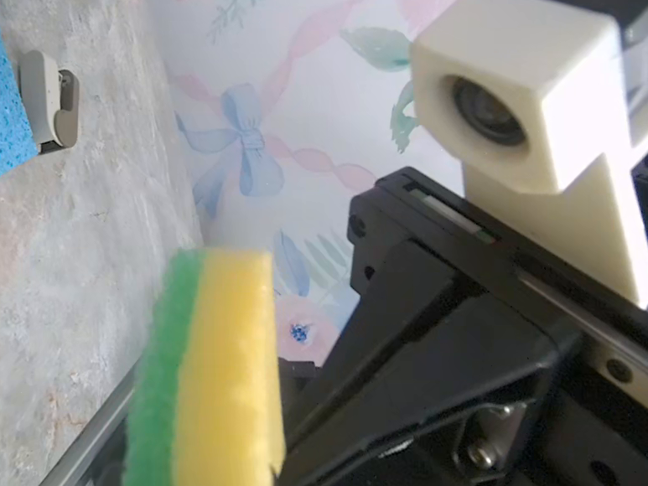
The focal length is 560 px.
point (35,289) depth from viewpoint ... 35.1 cm
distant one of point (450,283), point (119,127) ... point (119,127)
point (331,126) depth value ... 72.0 cm
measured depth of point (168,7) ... 69.8 cm
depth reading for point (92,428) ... 40.5 cm
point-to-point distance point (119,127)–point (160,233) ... 11.8 cm
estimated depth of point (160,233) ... 57.0 cm
